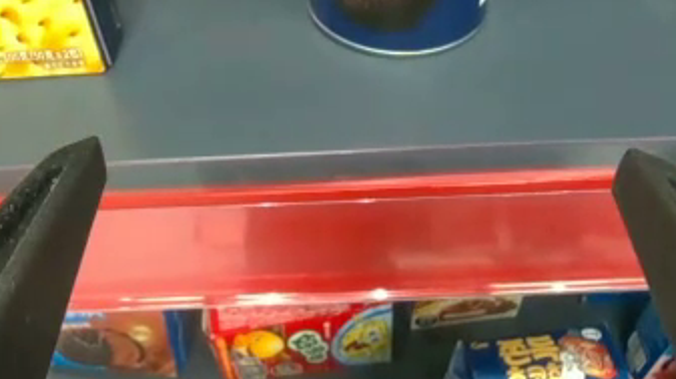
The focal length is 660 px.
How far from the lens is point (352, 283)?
22.1 centimetres

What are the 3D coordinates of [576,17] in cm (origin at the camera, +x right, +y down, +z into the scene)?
(9.1, -6.6, 25.6)

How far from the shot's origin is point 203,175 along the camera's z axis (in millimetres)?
214

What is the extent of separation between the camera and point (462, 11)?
0.766 feet

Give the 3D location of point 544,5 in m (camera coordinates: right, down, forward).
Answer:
(0.080, -0.072, 0.260)

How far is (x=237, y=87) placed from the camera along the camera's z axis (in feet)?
0.760

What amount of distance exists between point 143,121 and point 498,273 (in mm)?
131

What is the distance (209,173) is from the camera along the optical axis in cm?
21.3

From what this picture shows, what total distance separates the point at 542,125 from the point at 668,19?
0.263 feet

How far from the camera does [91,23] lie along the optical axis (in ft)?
0.729

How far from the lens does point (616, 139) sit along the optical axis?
218mm

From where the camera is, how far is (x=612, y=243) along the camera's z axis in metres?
0.221

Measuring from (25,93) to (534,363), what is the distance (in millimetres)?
313

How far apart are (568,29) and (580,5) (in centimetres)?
1.6

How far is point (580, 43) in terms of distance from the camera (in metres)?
0.247

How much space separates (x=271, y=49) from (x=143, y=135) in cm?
6.0

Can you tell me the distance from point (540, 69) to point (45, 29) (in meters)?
0.174

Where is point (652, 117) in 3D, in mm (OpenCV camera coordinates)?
(105, -24, 225)
